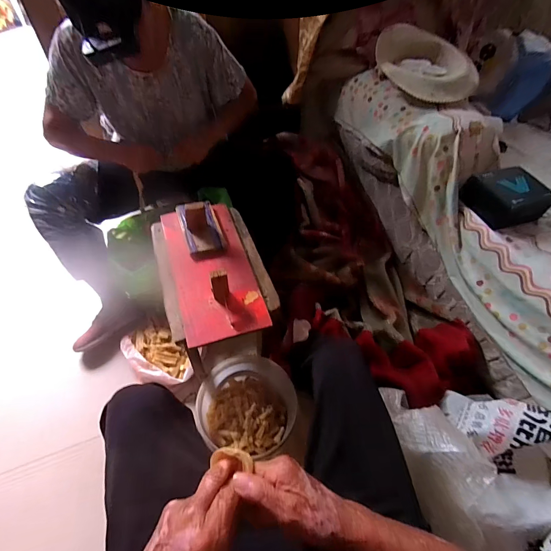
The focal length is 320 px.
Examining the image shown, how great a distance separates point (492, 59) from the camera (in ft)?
4.15

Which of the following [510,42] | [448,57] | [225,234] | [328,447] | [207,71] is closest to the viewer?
[328,447]

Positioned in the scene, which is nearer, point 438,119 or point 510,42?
point 438,119

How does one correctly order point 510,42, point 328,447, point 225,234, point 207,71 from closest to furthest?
point 328,447
point 225,234
point 207,71
point 510,42

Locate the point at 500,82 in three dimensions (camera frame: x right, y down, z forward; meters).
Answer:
(0.906, -0.775, 1.281)

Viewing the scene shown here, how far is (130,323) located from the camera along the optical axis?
1.05m

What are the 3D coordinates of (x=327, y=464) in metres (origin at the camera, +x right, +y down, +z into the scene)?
(0.084, 0.305, 0.513)

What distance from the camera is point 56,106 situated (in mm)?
853

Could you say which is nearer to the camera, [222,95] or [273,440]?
[273,440]

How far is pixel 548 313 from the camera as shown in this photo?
77.0 centimetres

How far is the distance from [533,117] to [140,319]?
1.71 m

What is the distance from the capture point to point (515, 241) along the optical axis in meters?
0.87

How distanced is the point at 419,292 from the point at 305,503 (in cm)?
100.7

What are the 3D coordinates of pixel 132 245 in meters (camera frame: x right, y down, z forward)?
(-0.528, -0.111, 1.172)

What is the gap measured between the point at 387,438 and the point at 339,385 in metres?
0.10

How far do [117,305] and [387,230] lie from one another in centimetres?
102.9

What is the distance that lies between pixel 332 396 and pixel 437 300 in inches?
28.24

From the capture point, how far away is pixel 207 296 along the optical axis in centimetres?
66.1

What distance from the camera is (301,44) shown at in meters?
1.15

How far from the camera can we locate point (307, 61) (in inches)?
44.60

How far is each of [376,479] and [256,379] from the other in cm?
49.0

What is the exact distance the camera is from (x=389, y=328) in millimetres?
974
